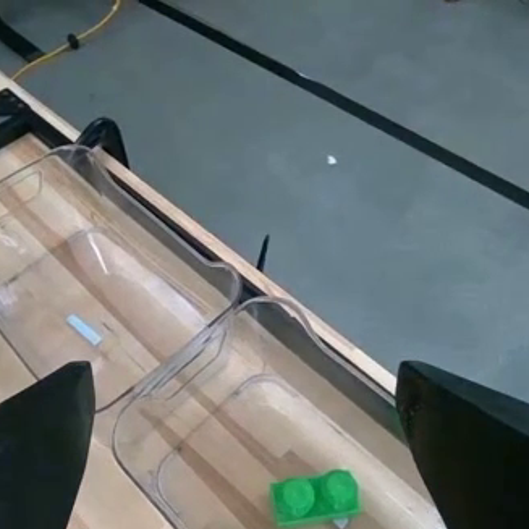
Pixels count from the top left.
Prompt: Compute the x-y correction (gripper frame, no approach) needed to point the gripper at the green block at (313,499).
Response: right by 2.7 in; down by 8.6 in

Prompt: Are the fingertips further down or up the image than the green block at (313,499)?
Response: up

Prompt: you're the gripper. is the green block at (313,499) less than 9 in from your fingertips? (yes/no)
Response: no

